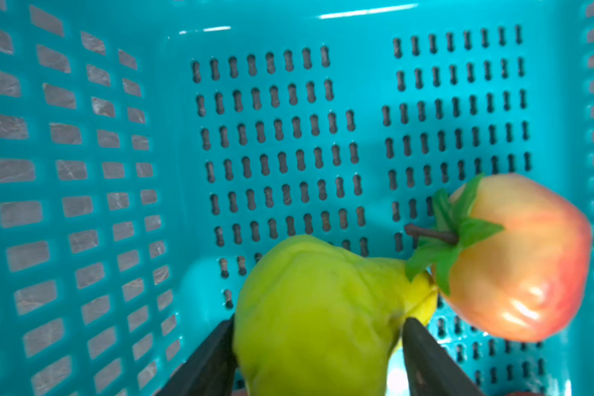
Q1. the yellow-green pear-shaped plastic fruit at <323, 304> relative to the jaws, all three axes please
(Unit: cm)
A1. Right by 0.4 cm, up by 2.7 cm, back by 0.9 cm.

